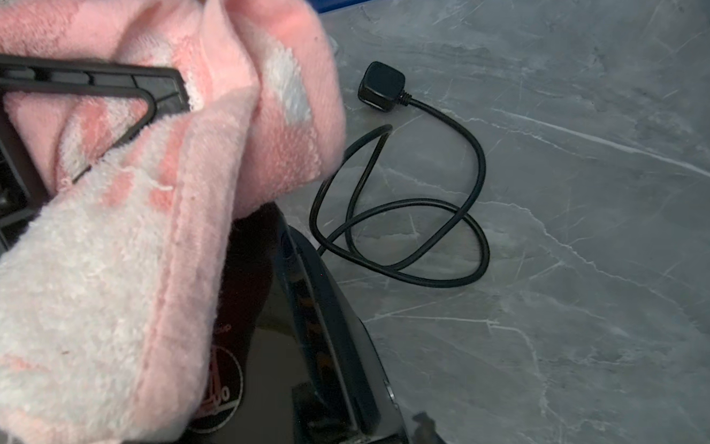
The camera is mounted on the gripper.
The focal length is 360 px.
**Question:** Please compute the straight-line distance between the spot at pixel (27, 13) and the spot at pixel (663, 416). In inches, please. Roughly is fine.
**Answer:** roughly 16 in

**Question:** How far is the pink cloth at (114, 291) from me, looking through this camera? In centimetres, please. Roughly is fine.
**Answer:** roughly 7 cm

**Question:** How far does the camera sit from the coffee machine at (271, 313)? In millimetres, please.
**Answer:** roughly 104 mm

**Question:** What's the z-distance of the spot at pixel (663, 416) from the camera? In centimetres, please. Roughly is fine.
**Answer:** roughly 29 cm

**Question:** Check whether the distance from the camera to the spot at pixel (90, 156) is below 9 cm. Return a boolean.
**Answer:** false

